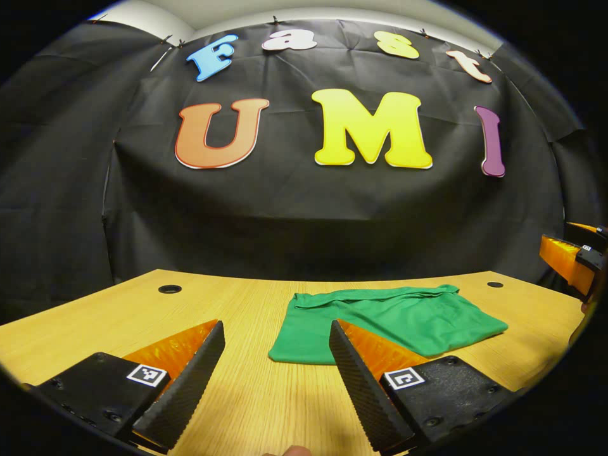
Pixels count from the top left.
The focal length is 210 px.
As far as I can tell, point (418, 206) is 49.8 centimetres from the camera.
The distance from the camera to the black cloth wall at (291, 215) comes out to 52.1 centimetres.
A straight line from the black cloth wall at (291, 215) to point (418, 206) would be 35.4 centimetres long.
